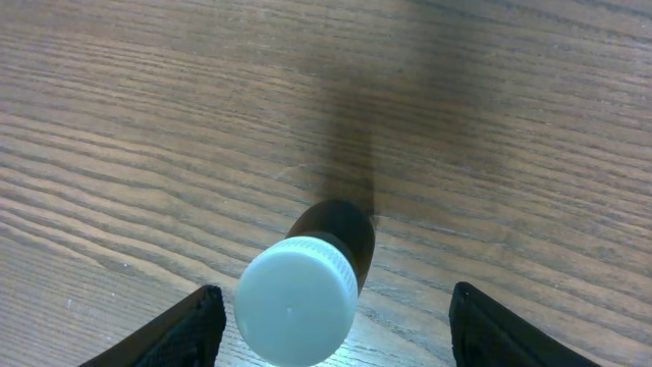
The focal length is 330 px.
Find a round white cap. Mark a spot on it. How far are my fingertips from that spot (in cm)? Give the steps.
Where the fingertips would meet: at (325, 301), depth ≈ 9.5 cm
Round white cap: at (295, 307), depth ≈ 7.7 cm
Forward = object depth - fingertip depth = 7.7 - 9.5 = -1.8 cm
Right of the fingertips ≈ -0.7 cm
Down from the fingertips ≈ -0.5 cm
Distance = sqrt(forward^2 + right^2 + down^2) = sqrt((-1.8)^2 + (-0.7)^2 + (-0.5)^2) = 2.0 cm
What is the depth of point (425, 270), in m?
0.183
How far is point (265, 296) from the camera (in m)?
0.078
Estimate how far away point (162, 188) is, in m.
0.206
